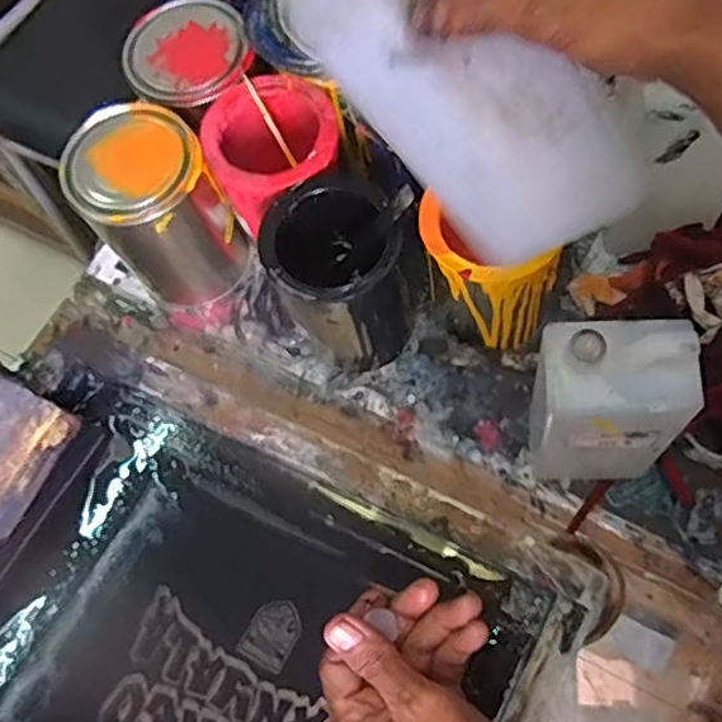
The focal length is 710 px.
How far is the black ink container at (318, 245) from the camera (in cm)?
60.8
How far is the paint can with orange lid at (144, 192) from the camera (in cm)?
63.3
